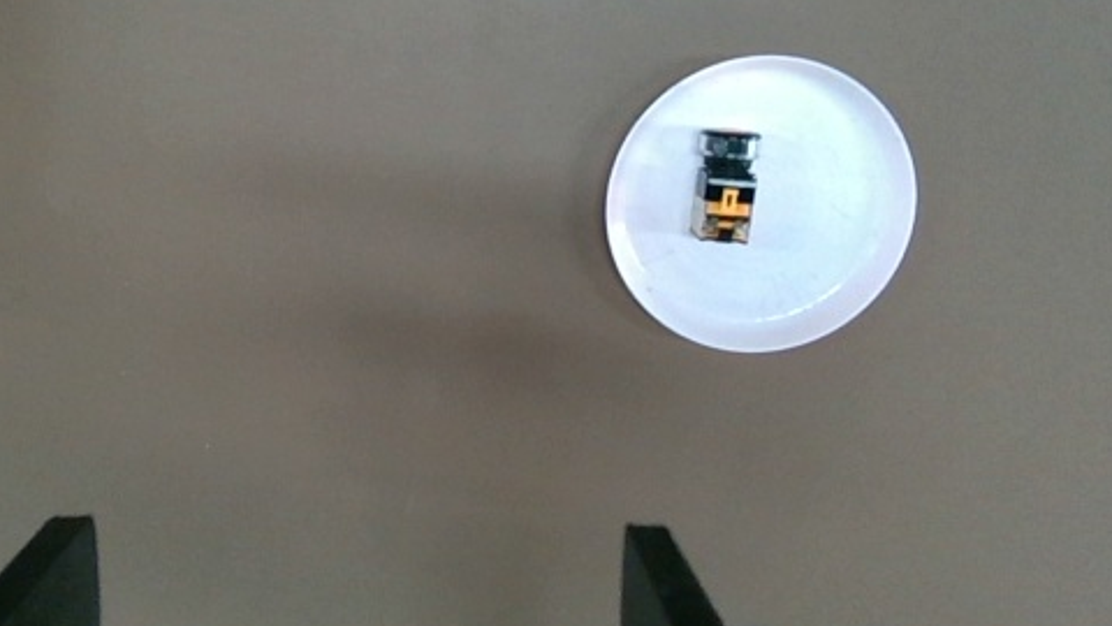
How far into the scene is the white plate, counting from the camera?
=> Roughly 55.2 cm.
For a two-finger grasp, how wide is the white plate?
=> Roughly 18.6 cm.
